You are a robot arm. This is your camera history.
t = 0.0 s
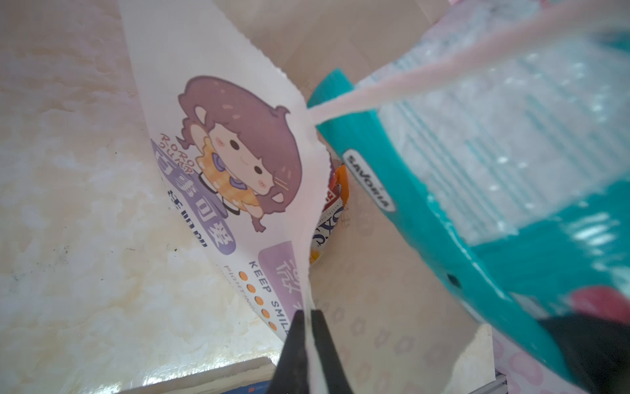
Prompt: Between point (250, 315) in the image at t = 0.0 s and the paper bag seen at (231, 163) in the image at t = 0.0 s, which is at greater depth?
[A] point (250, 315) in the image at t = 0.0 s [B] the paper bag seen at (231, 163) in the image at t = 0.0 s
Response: [A]

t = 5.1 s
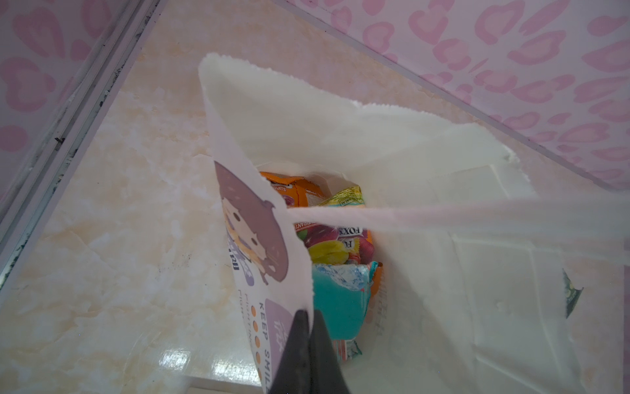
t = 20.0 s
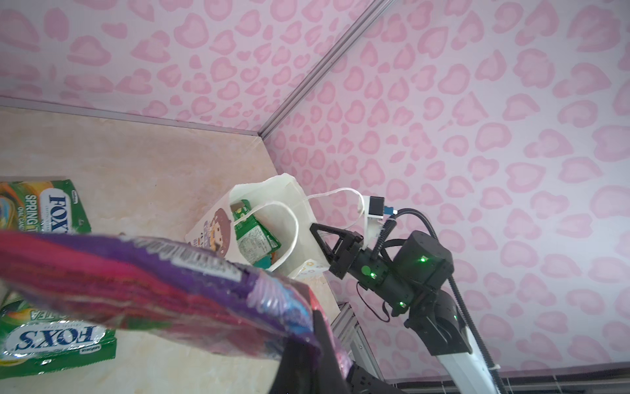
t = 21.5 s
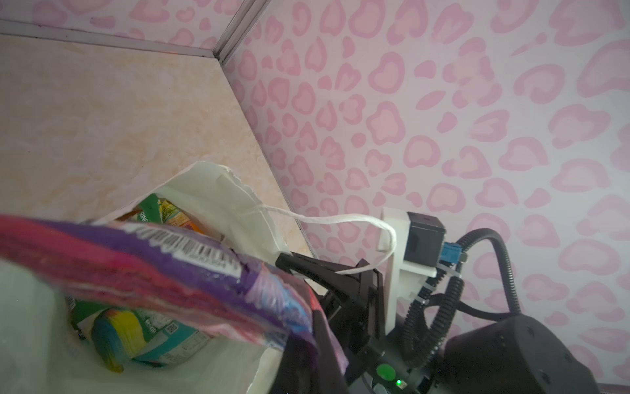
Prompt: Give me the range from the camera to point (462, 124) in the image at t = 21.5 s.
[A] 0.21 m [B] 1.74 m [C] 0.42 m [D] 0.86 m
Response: [C]

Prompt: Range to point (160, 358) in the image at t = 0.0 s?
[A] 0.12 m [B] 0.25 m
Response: [B]

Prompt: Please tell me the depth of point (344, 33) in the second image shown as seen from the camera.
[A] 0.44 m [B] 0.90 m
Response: [A]

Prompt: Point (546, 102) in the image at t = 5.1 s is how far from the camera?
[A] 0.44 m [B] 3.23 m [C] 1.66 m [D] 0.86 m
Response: [A]

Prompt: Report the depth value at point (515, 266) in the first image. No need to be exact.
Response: 0.06 m

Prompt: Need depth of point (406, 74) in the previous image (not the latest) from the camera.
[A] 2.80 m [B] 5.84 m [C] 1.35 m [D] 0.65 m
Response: [D]

